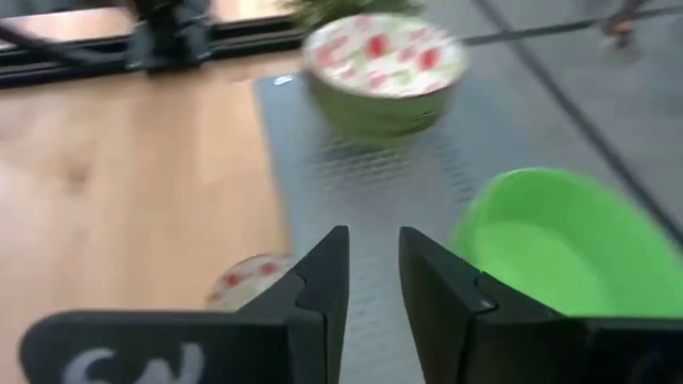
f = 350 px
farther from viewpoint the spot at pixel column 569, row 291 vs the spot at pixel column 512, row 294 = The spot at pixel column 569, row 291
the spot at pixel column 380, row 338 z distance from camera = 23.4 centimetres
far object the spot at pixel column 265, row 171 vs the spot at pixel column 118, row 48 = The spot at pixel column 118, row 48
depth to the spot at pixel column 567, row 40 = 197.5 centimetres
